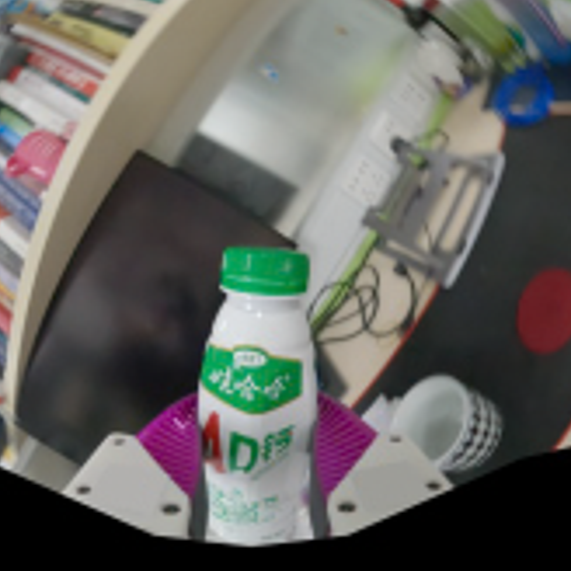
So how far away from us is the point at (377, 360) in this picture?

Roughly 44.8 cm.

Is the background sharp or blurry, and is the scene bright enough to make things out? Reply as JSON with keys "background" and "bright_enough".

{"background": "blurry", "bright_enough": true}

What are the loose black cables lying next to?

The black cables are lying next to a grey metal-looking stand.

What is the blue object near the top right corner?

A roll of blue tape, or a similar blue ring

